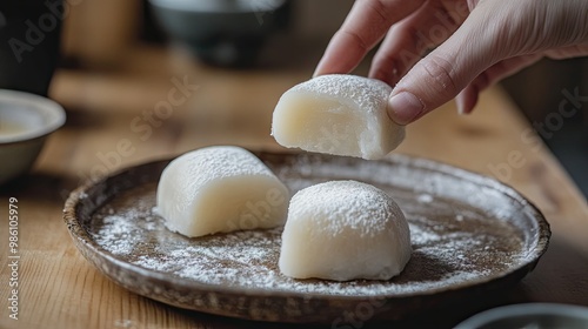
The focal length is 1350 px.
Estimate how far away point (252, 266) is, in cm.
60.0
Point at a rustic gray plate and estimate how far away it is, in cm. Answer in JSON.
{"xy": [245, 262], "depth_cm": 60.4}
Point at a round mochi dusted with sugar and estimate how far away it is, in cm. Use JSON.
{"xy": [220, 193], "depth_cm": 64.1}
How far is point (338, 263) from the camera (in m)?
0.580
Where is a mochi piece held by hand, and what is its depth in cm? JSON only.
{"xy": [338, 116], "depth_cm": 62.1}
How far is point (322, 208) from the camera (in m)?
0.587
